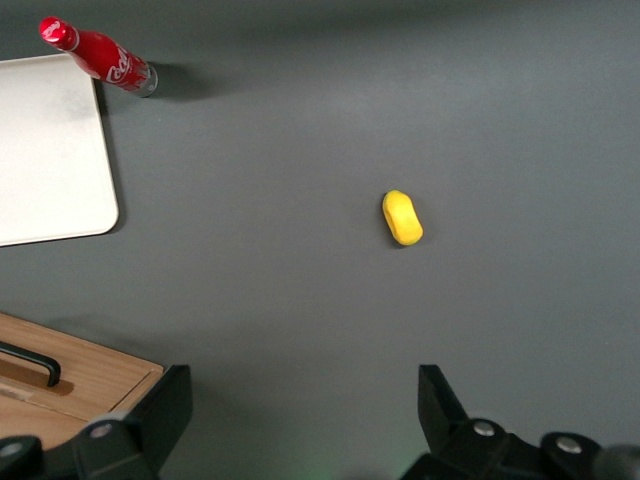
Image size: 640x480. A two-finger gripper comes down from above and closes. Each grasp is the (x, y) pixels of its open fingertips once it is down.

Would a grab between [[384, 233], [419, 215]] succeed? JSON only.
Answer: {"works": true}

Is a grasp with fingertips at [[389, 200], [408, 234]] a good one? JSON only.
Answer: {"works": false, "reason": "too_narrow"}

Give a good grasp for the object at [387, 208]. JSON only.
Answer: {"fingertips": [[381, 225], [417, 210]]}

